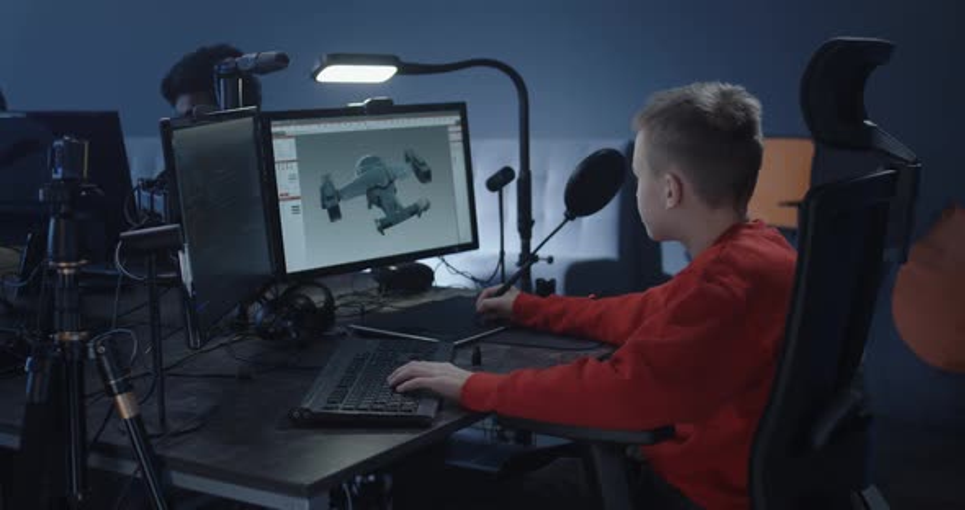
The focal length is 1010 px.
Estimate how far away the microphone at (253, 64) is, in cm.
199.1
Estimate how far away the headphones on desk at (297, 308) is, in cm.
193.1
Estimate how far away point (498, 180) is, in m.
2.299
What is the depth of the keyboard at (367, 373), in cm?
147.4
